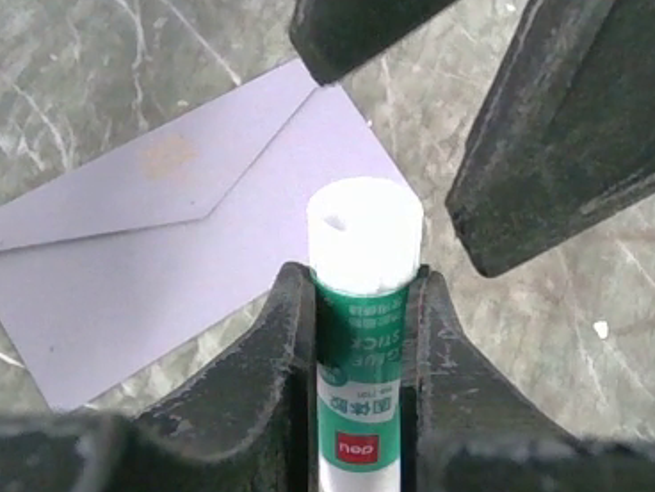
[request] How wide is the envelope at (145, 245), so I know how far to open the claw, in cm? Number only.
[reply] 10.9
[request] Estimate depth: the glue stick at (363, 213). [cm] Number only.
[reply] 13.2
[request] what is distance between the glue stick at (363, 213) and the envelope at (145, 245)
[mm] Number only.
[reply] 302
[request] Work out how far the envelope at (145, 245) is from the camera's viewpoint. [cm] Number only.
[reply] 40.4
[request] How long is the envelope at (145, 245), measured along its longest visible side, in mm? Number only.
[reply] 219
